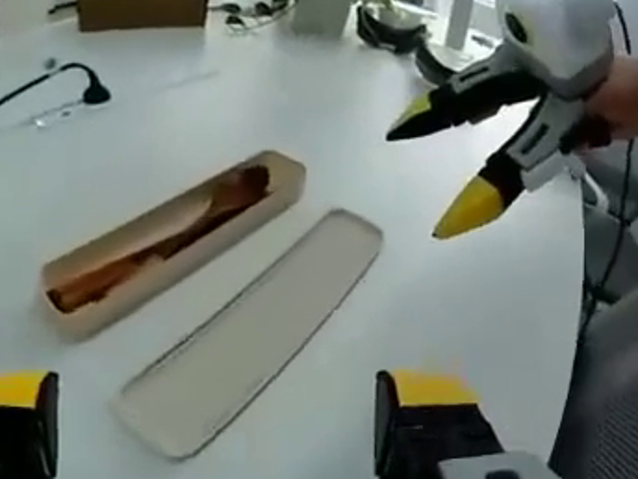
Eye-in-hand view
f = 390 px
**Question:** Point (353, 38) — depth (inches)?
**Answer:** About 35.0in

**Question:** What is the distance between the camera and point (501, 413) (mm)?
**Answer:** About 229mm

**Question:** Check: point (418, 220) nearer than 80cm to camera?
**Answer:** Yes

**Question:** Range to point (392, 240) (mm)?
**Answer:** About 335mm

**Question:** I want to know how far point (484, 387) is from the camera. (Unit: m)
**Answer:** About 0.243m

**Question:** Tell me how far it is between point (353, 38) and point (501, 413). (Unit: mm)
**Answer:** About 900mm

